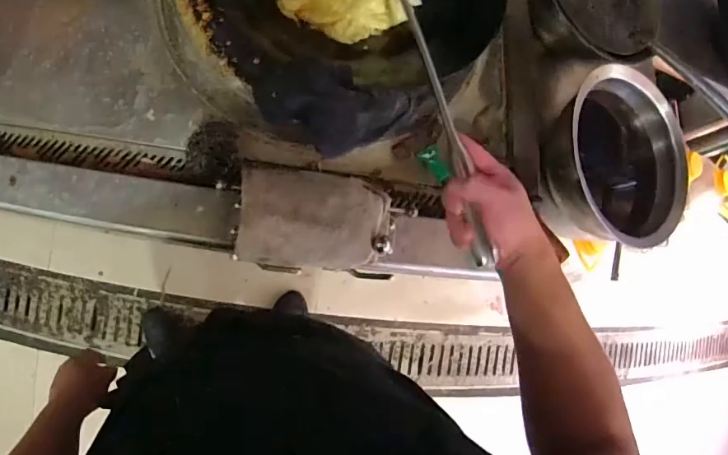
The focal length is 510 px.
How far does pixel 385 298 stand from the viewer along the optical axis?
1.486 m

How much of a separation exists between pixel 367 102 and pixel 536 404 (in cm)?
35.4

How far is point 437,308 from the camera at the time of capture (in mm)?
1525

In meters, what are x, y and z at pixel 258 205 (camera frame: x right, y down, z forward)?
(-0.127, -0.026, 0.602)

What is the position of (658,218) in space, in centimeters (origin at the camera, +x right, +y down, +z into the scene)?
(52.3, 0.3, 78.3)

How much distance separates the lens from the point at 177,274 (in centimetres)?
133.3

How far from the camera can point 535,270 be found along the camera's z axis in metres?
0.484

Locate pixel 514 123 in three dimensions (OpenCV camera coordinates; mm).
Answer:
(263, -167, 830)

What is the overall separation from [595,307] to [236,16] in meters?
1.524

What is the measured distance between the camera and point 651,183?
80.1 cm

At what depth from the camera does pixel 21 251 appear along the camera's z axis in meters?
1.173

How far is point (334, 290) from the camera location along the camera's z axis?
146.7 centimetres

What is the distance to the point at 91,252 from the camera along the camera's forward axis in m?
1.246

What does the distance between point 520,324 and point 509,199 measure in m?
0.124

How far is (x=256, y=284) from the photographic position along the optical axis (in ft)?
4.598
